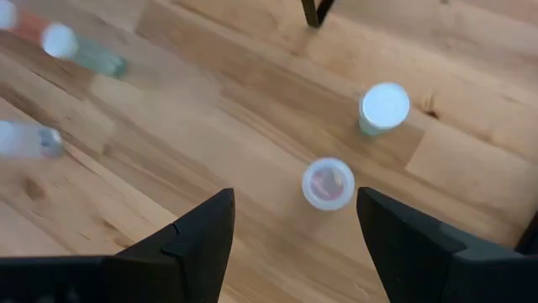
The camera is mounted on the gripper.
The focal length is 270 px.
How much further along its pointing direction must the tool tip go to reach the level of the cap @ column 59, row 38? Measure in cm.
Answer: Approx. 13.7 centimeters
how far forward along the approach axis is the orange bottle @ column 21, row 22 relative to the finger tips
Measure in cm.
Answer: Approx. 17.2 centimeters
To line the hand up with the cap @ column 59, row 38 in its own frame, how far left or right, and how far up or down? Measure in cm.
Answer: 18.3 centimeters left, 6.5 centimeters up
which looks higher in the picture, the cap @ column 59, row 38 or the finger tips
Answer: The cap @ column 59, row 38
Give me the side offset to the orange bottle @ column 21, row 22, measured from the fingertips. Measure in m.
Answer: 0.239 meters left
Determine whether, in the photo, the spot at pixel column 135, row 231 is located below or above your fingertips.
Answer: Below
